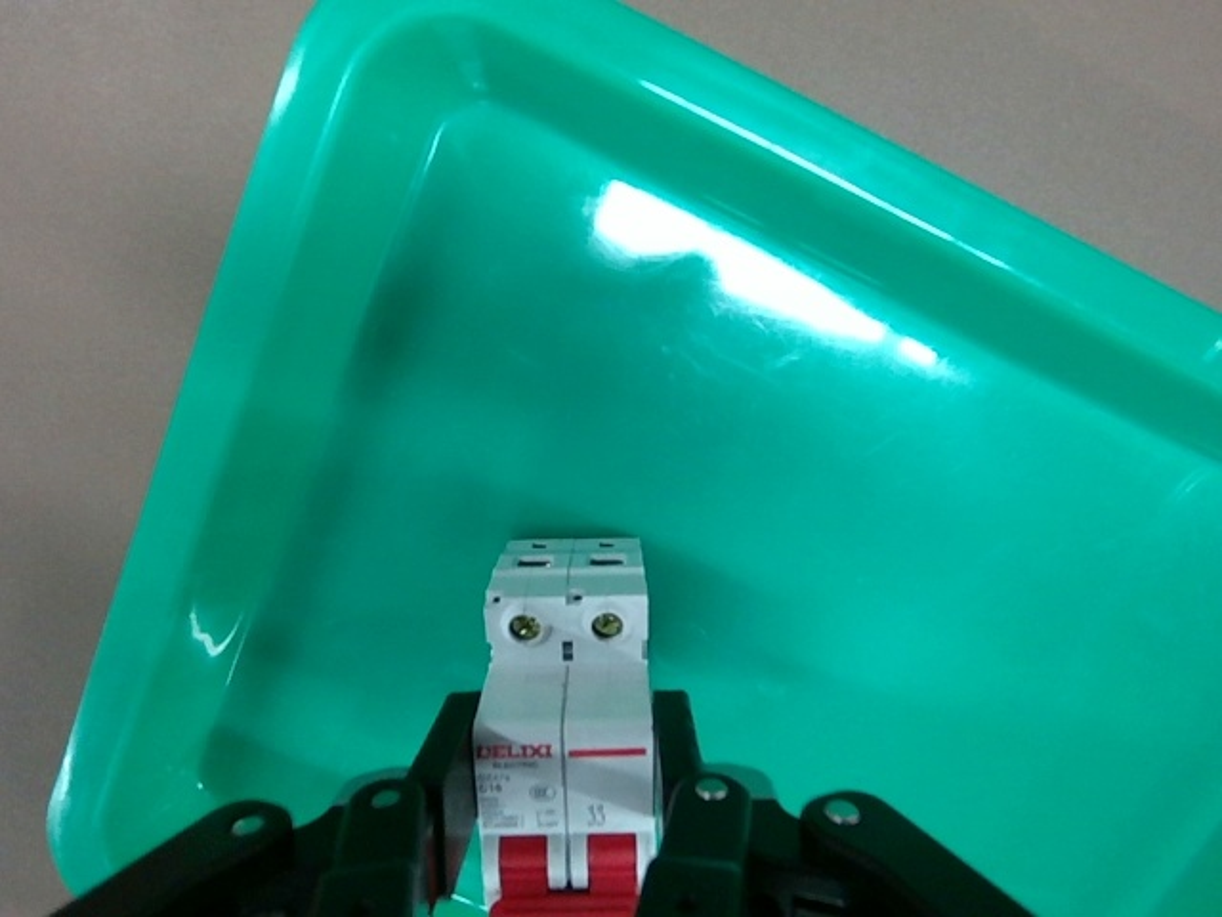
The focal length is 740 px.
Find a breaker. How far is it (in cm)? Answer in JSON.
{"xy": [566, 763], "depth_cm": 14.0}
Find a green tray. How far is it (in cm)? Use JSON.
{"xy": [562, 277], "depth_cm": 18.2}
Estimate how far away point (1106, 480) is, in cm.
19.2
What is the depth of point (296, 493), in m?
0.20
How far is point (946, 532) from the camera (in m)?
0.20
